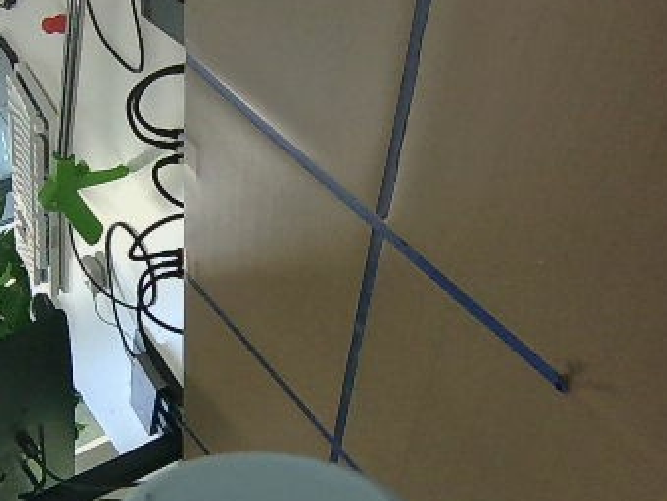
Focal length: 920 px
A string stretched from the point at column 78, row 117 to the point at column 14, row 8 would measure 0.185 metres.
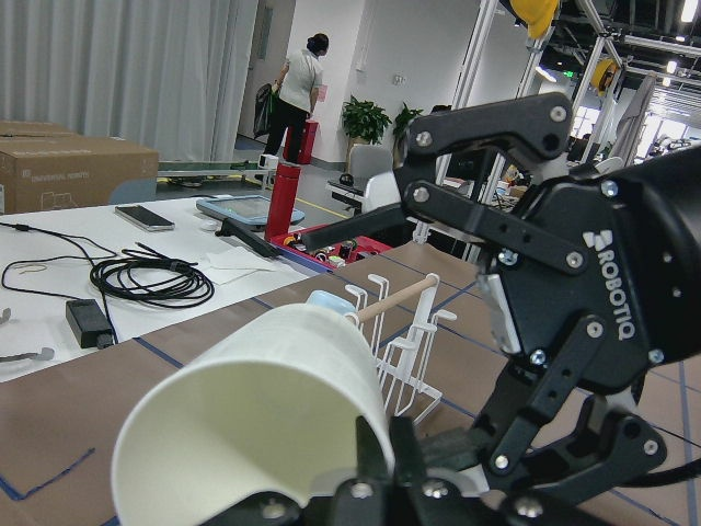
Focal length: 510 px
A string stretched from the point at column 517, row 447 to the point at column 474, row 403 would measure 0.609 metres.
